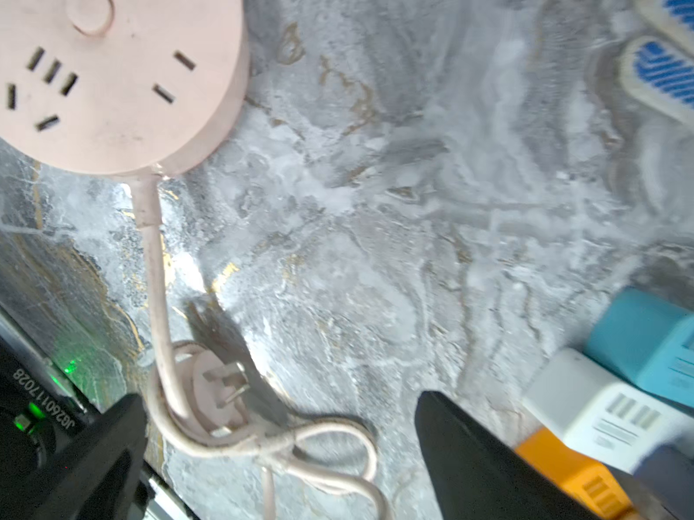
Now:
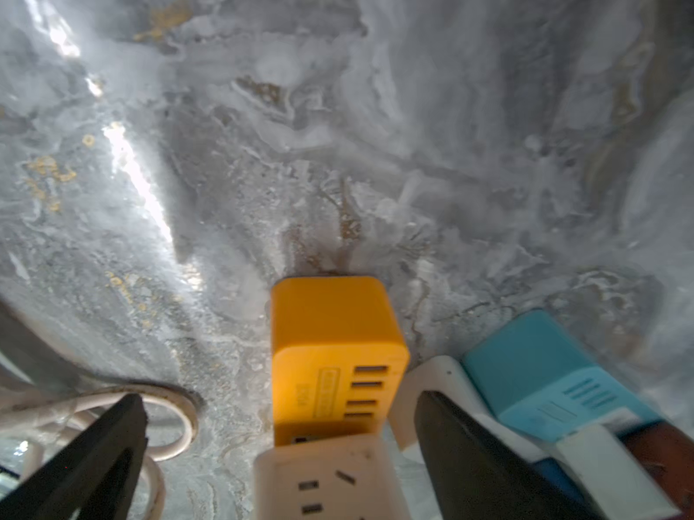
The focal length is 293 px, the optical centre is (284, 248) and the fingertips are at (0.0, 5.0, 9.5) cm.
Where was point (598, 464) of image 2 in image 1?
out of view
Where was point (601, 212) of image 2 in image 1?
[634, 203]
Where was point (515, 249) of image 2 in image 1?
[583, 243]
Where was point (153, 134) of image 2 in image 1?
[346, 227]
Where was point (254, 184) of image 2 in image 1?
[401, 241]
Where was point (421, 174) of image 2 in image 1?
[499, 210]
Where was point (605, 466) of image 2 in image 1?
out of view
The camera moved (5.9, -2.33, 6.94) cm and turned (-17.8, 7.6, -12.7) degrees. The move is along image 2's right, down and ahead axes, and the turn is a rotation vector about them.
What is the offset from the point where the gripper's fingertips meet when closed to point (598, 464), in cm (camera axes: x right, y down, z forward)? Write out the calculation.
Match in image 1: out of view, so can't triangulate
Depth by eye: about 15.3 cm
Right of the camera: about 16.4 cm
Down from the camera: about 10.6 cm
From the fingertips = (right, down, depth) - fingertips = (16.4, 10.6, 15.3) - (0.0, 5.0, 9.5) = (16.4, 5.6, 5.8) cm
Between the fingers? no
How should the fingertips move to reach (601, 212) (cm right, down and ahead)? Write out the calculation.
Match in image 1: (634, 203)
Lens distortion: small, but non-square pixels can throw off triangulation
Depth by eye: about 11.9 cm
Right of the camera: about 12.9 cm
Down from the camera: about -1.3 cm
From the fingertips = (right, down, depth) - fingertips = (12.9, -1.3, 11.9) - (0.0, 5.0, 9.5) = (12.9, -6.3, 2.4) cm
Between the fingers? no
